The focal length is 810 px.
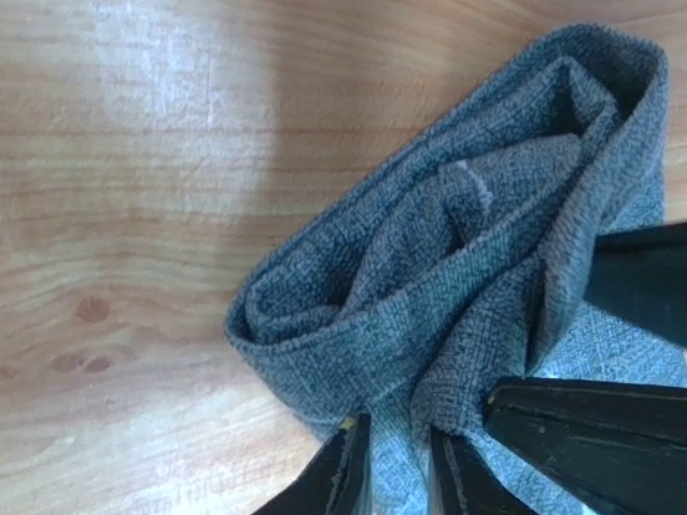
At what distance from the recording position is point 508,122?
0.159m

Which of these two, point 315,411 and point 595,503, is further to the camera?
point 315,411

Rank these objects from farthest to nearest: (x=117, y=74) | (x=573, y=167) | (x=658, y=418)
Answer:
(x=573, y=167), (x=117, y=74), (x=658, y=418)

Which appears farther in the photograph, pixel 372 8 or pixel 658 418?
pixel 372 8

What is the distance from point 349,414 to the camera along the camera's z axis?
0.144 m

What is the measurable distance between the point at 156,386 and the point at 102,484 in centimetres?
2.4

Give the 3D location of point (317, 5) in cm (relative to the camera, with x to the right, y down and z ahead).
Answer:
(-0.4, -4.1, 13.7)

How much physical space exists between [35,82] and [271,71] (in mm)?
37

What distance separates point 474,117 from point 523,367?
1.98 inches

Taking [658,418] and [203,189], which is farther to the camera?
[203,189]

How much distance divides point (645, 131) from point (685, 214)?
0.075 metres

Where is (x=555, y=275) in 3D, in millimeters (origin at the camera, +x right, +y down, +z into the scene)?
(37, 3, 138)

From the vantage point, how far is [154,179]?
13.7 cm

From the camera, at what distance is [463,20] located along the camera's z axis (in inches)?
5.99

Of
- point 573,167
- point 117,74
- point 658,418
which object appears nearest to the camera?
point 658,418

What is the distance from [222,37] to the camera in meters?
0.132

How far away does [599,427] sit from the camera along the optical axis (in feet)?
0.363

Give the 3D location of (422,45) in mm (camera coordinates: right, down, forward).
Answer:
(15, -38, 150)

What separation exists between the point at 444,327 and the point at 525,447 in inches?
1.04

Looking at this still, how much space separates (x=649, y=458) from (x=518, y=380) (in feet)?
0.097

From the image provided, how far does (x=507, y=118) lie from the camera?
0.522 ft

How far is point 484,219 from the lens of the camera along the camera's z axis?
0.149 meters

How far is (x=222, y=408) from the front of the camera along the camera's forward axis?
164 mm
